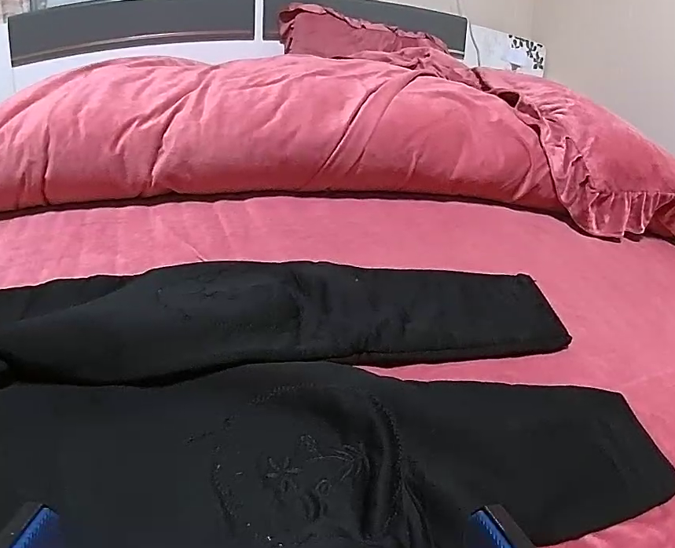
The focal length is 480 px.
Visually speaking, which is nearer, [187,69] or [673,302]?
[673,302]

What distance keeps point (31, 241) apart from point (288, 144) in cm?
41.6

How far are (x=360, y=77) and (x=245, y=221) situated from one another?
1.213ft

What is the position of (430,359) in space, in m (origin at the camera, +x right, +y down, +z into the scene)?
(0.091, 0.080, 0.458)

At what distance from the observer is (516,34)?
2.21 m

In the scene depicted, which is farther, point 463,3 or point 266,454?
point 463,3

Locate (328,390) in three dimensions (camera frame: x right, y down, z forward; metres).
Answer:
(-0.006, 0.092, 0.376)

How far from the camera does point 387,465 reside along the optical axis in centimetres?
33.2

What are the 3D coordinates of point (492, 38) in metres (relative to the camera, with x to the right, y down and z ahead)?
(0.772, -1.157, 2.056)

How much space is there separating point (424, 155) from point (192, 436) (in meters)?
0.62

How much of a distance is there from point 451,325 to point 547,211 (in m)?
0.53

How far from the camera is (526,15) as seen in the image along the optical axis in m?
2.19

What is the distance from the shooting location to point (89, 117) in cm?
65.8

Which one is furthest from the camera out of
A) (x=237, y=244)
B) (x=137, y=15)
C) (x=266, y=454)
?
(x=137, y=15)

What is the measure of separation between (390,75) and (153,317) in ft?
2.26

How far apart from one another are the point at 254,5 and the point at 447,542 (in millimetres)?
1915

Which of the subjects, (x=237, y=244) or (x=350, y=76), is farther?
(x=350, y=76)

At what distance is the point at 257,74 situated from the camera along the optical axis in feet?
2.62

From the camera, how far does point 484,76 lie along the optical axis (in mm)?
1125

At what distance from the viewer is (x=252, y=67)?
2.705 ft

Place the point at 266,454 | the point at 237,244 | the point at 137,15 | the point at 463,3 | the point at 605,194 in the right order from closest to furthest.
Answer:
the point at 266,454
the point at 237,244
the point at 605,194
the point at 137,15
the point at 463,3

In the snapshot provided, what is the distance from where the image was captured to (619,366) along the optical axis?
20.02 inches

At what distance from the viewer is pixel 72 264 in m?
0.55
